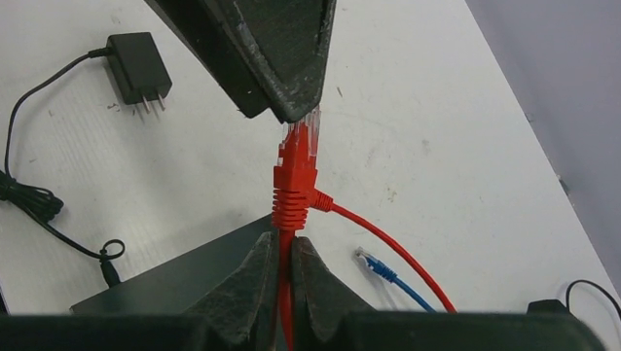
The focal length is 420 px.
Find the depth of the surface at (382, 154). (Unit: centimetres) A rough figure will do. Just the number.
47

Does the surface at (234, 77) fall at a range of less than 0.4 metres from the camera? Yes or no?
yes

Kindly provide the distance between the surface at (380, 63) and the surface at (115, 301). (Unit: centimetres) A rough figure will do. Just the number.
40

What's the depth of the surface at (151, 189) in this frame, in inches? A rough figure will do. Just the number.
13

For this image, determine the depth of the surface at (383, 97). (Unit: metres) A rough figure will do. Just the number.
0.51

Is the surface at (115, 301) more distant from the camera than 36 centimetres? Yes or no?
no

